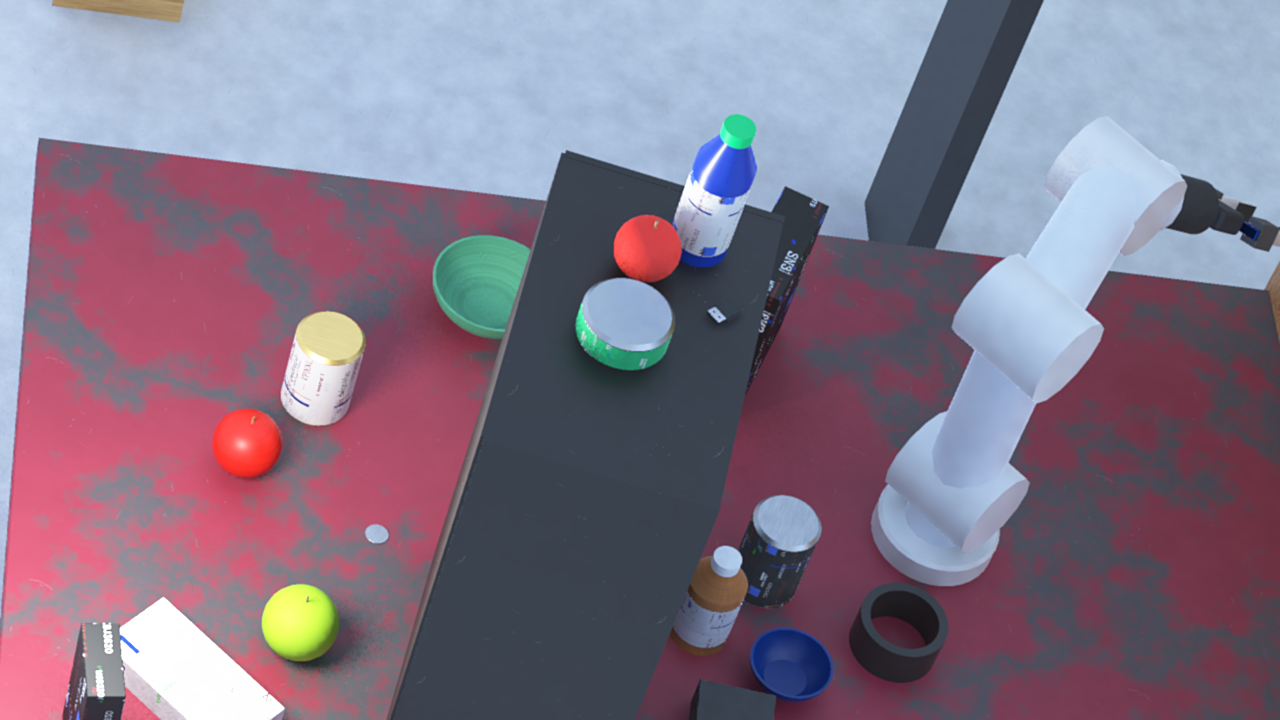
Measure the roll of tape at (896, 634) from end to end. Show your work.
Actual size ≈ 10.7 cm
Opposite edges: (876, 676), (919, 589)
Size in pixels = √((919 − 876)² + (676 − 589)²) = 97 px
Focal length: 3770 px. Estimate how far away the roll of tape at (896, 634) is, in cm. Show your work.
Depth = focal length × actual size ÷ size in pixels = 3770 × 10.7 ÷ 97 = 415.9 cm
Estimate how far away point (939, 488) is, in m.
4.004
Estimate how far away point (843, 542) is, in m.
4.090
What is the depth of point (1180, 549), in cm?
419.7
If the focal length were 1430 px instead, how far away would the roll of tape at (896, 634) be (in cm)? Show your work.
Depth = focal length × actual size ÷ size in pixels = 1430 × 10.7 ÷ 97 = 157.7 cm
